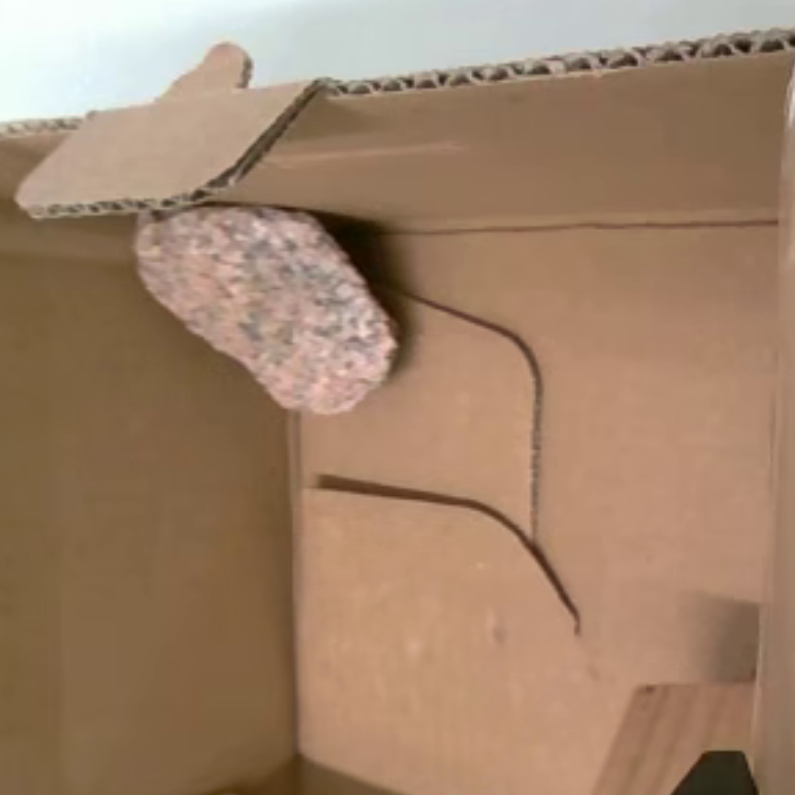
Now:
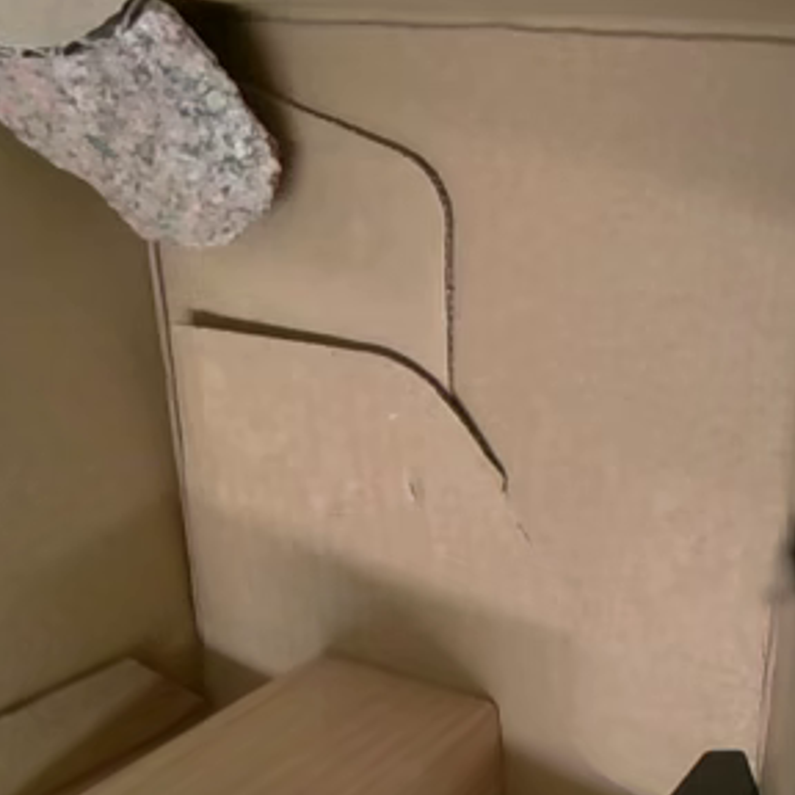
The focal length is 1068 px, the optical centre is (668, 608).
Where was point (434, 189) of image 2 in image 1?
[527, 363]
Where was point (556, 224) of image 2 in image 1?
[628, 389]
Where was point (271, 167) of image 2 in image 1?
[389, 344]
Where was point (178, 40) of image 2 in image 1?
[316, 244]
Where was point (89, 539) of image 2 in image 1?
[206, 675]
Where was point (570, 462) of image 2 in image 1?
[636, 603]
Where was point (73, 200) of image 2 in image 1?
[226, 379]
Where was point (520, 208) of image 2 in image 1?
[598, 376]
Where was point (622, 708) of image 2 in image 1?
out of view
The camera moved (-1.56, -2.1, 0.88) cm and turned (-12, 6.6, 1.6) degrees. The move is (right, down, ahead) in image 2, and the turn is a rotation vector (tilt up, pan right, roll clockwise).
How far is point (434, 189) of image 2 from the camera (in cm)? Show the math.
In image 1: (527, 363)
Lens distortion: small
With the camera's turn undone = (527, 363) rotated by (12, -6.6, -1.6) degrees = (372, 109)
Shift in y = 109 - 189 = -80 px
Pixels from centre = 109 - 608 = -499 px
Depth = (focal length × move down - pixels from centre × move ahead) / shift = (1068 × (-2.1) - (-499) × 0.88) / (-80) = (-2242.8 - (-439.12)) / (-80) = -1803.68 / (-80) = 22.5 cm
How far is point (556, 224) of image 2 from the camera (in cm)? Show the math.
In image 1: (628, 389)
Lens distortion: small
With the camera's turn undone = (628, 389) rotated by (12, -6.6, -1.6) degrees = (486, 140)
Shift in y = 140 - 224 = -84 px
Pixels from centre = 140 - 608 = -468 px
Depth = (focal length × move down - pixels from centre × move ahead) / shift = (1068 × (-2.1) - (-468) × 0.88) / (-84) = (-2242.8 - (-411.84)) / (-84) = -1830.96 / (-84) = 21.8 cm
